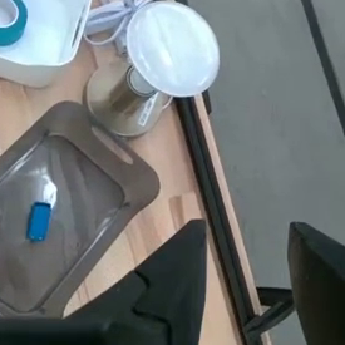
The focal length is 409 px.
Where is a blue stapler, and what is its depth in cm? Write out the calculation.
Pixel: (40, 221)
Edge pixels: (36, 240), (41, 202)
Apparent size = sqrt((41 - 36)^2 + (240 - 202)^2) = 38 px
Real size: about 4.0 cm
Distance from the camera = focal length * real size / apparent size = 409 * 4.0 / 38 = 43.1 cm
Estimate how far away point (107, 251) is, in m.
0.47
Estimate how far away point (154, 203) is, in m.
0.52
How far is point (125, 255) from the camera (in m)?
0.48
